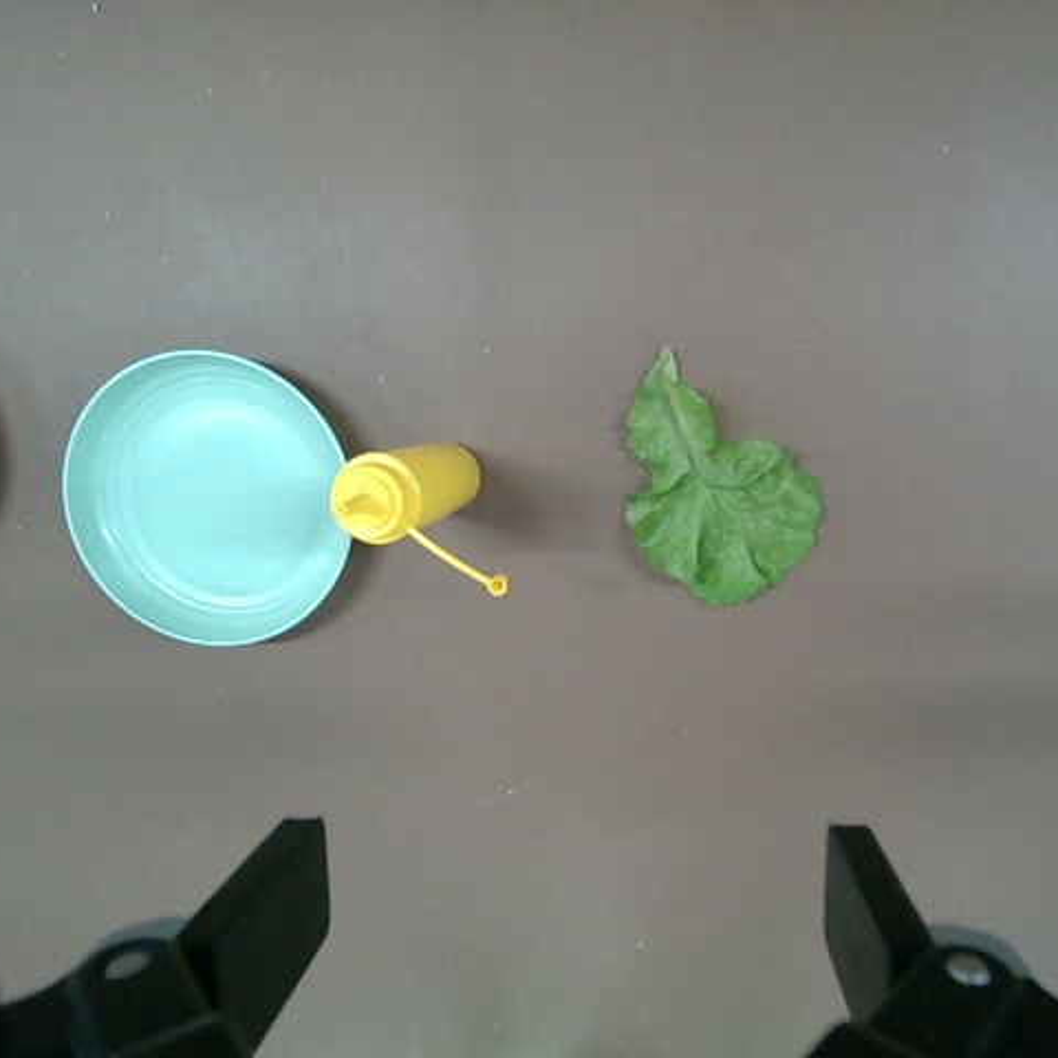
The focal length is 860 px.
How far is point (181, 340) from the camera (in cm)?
57.2
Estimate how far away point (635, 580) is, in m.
0.584
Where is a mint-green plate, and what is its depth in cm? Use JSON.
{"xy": [201, 463], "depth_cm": 57.9}
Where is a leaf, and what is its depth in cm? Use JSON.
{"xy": [726, 519], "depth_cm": 56.6}
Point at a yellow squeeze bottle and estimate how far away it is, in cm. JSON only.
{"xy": [386, 494], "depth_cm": 42.8}
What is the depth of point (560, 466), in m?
0.574
